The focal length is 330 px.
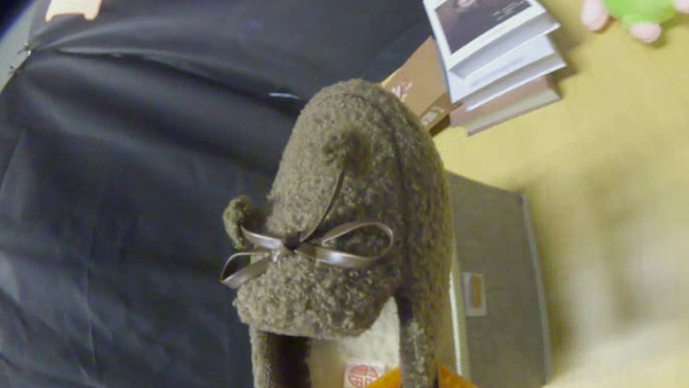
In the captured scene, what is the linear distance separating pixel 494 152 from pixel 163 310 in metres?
0.744

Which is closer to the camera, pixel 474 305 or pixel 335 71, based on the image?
pixel 474 305

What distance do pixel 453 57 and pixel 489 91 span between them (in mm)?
77

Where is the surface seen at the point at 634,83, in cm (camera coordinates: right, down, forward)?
(33.7, -18.3, 27.1)

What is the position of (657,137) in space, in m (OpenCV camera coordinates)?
(0.333, -0.095, 0.239)

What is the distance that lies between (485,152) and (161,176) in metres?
0.727

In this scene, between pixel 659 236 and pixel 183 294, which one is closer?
pixel 659 236

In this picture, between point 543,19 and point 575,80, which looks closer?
point 543,19

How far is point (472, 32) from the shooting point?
0.392 m

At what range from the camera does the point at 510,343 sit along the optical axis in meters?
0.254

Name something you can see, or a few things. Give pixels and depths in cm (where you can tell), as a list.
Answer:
- fuzzy brown shoe (348, 230)
- grey storage box (500, 291): 27.3 cm
- ribbon bow (302, 248)

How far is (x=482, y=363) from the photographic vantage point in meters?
0.222

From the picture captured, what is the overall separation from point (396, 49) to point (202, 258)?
0.798m

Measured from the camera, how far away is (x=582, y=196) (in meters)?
0.312

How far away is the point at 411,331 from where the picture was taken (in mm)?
108

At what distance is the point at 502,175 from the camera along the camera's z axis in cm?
42.3

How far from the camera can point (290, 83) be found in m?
0.974

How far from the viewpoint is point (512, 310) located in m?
0.275
